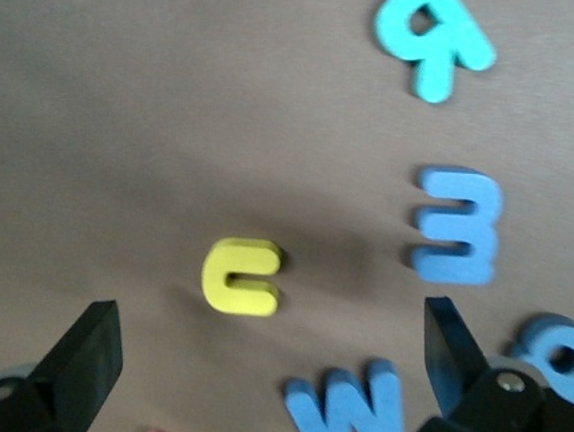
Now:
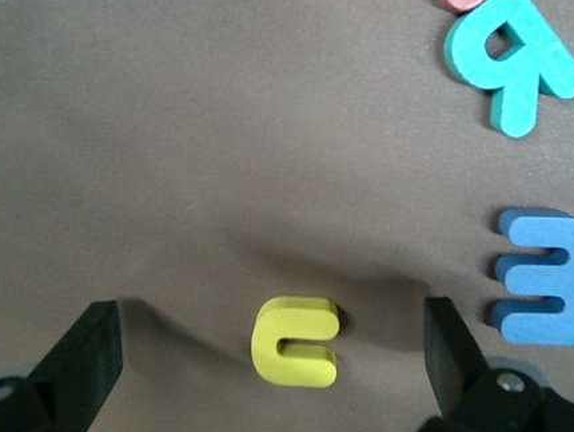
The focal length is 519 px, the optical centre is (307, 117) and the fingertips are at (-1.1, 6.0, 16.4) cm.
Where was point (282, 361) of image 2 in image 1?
[229, 292]
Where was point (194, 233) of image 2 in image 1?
[156, 181]
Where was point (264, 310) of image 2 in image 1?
[215, 248]
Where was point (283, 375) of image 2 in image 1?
[229, 303]
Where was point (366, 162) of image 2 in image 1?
[306, 122]
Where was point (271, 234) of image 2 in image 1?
[224, 183]
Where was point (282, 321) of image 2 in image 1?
[230, 257]
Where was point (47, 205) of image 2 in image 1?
[28, 152]
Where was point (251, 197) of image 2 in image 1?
[206, 150]
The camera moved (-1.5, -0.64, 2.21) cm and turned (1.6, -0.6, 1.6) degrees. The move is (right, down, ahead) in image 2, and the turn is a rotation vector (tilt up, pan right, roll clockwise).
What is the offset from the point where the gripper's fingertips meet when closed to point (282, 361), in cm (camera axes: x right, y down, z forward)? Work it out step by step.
Same point in image 1: (229, 292)
Lens distortion: small
With the camera's turn undone = (229, 292) rotated by (-1.6, 0.6, -1.6) degrees = (239, 310)
Parallax in y = 310 - 361 = -51 px
Pixels from centre = 310 - 117 = 193 px
Depth = (focal length · move down - pixels from centre · move ahead) / parallax = (519 · (-0.64) - 193 · 2.21) / (-51) = (-332.16 - 426.53) / (-51) = -758.69 / (-51) = 14.9 cm
Right of the camera = (x - centre x) · depth / focal length = (282 - 307) · 14.9 / 519 = -0.7 cm
Down from the camera = (y - centre y) · depth / focal length = (361 - 117) · 14.9 / 519 = 7.0 cm
From the fingertips = (right, down, depth) - fingertips = (-0.7, 7.0, 14.9) - (-1.1, 6.0, 16.4) = (0.4, 1.0, -1.5) cm
Would the fingertips close on that exact spot? yes
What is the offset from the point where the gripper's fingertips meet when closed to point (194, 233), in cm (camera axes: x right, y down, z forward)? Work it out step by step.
Same point in image 1: (156, 181)
Lens distortion: small
With the camera's turn undone = (156, 181) rotated by (-1.6, 0.6, -1.6) degrees = (163, 200)
Parallax in y = 200 - 233 = -33 px
Pixels from centre = 200 - 117 = 83 px
Depth = (focal length · move down - pixels from centre · move ahead) / parallax = (519 · (-0.64) - 83 · 2.21) / (-33) = (-332.16 - 183.43) / (-33) = -515.59 / (-33) = 15.6 cm
Right of the camera = (x - centre x) · depth / focal length = (194 - 307) · 15.6 / 519 = -3.4 cm
Down from the camera = (y - centre y) · depth / focal length = (233 - 117) · 15.6 / 519 = 3.5 cm
From the fingertips = (right, down, depth) - fingertips = (-3.4, 3.5, 15.6) - (-1.1, 6.0, 16.4) = (-2.3, -2.5, -0.8) cm
Would the fingertips close on that exact spot? no
